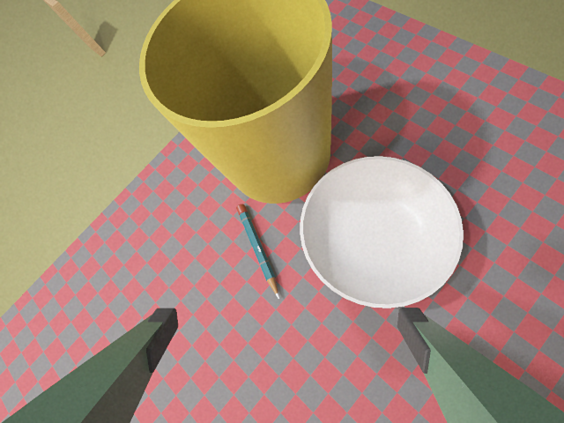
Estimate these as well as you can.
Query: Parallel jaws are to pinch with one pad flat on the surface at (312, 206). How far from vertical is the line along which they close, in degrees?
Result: 58
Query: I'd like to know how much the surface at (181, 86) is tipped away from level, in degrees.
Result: 88
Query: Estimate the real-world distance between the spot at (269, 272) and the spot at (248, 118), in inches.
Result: 7
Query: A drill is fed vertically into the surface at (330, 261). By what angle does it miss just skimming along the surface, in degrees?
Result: 50
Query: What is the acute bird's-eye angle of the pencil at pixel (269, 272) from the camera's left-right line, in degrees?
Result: 66
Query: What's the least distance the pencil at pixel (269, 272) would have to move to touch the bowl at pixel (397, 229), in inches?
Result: 2
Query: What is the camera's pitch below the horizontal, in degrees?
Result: 69
